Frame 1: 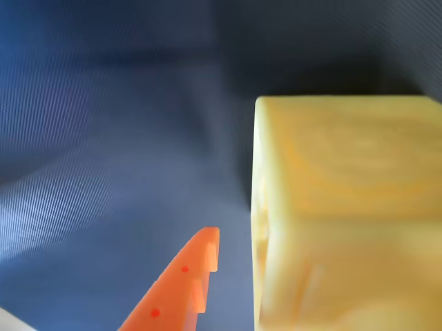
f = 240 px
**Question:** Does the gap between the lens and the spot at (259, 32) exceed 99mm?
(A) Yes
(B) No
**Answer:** A

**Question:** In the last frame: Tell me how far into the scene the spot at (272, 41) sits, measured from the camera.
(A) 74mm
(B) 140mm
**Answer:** B

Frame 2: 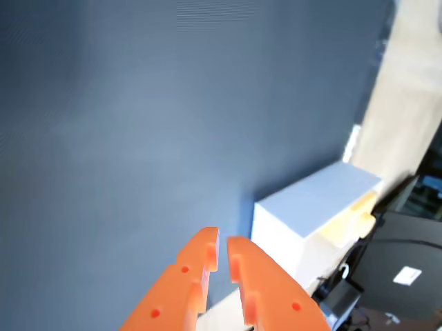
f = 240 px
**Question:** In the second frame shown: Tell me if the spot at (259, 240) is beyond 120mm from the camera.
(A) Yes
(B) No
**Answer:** A

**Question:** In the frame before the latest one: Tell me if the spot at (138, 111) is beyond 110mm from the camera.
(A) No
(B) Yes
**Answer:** B

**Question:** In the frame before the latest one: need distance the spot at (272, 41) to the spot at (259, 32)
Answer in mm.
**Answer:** 9mm

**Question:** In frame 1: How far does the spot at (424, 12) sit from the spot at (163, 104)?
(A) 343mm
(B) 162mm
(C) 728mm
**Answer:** B

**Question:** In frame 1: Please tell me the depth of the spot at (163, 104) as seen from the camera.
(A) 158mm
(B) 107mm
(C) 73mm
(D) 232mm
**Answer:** A

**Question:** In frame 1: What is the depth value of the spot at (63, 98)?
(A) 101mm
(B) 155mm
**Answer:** B

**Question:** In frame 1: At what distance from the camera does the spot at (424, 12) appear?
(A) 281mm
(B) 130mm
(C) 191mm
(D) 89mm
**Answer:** B

